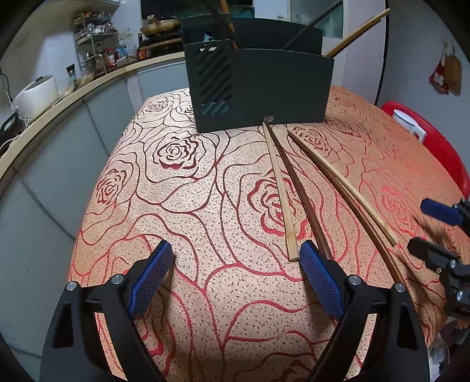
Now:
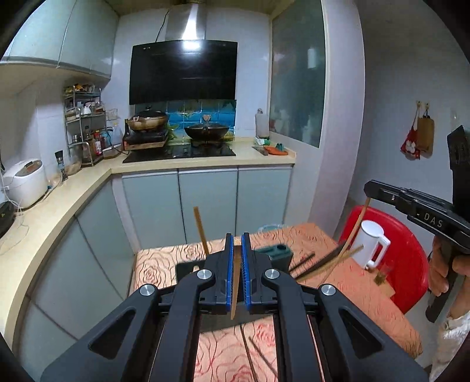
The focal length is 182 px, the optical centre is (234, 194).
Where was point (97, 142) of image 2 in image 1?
[111, 56]
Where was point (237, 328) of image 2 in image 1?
[262, 127]
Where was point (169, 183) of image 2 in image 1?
hidden
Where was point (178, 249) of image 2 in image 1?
hidden
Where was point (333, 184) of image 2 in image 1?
[361, 77]
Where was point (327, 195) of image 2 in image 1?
[355, 88]
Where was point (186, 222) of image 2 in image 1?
hidden
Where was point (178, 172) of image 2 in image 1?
hidden
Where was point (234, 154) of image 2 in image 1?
hidden
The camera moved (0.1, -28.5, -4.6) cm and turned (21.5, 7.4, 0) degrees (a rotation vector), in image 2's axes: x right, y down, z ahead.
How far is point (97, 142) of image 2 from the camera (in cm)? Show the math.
Match in image 1: (111, 56)
Lens distortion: too large to triangulate
Estimated depth ~ 102.4 cm
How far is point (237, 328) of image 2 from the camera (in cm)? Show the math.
Match in image 1: (262, 127)
Lens distortion: too large to triangulate
Estimated depth ~ 31.2 cm
